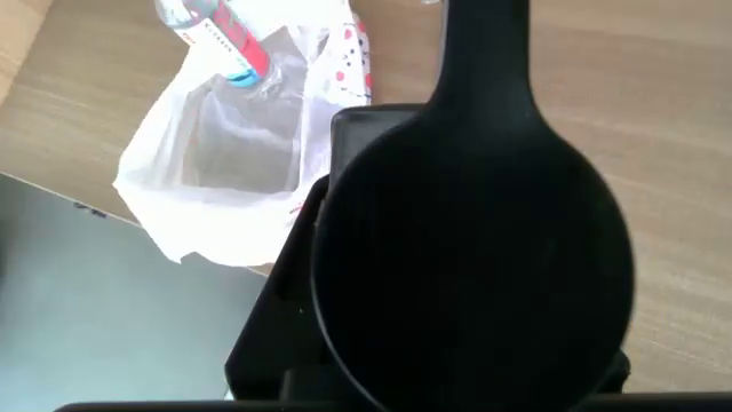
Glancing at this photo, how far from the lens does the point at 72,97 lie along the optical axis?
52.7 centimetres

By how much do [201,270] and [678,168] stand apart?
1164mm

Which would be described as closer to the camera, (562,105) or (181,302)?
(562,105)

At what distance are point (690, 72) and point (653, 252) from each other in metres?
0.176

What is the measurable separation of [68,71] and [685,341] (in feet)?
2.636

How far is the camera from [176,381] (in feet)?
3.669

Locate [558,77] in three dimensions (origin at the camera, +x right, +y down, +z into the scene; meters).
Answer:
(0.196, -0.129, 0.380)

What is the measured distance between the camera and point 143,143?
426mm

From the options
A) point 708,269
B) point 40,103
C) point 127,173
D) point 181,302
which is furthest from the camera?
point 181,302

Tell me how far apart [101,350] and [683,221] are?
1500 mm

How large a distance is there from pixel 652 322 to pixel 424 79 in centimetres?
31.6

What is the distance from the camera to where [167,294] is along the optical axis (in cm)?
117.1

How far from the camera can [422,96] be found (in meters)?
0.410

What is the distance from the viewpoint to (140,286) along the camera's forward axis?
1198 millimetres

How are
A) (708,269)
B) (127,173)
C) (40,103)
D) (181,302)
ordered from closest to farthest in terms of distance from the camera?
(708,269)
(127,173)
(40,103)
(181,302)

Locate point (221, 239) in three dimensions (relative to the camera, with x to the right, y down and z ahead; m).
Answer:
(-0.143, 0.036, 0.368)

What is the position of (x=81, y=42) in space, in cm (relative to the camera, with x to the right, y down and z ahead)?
(-41.8, -23.6, 54.4)

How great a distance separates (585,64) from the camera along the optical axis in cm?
37.7

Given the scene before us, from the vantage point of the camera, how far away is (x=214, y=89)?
460mm

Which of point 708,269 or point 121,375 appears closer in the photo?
point 708,269

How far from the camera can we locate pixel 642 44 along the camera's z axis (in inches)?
14.48

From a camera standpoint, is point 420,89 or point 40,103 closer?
point 420,89

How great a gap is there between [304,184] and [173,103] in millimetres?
207
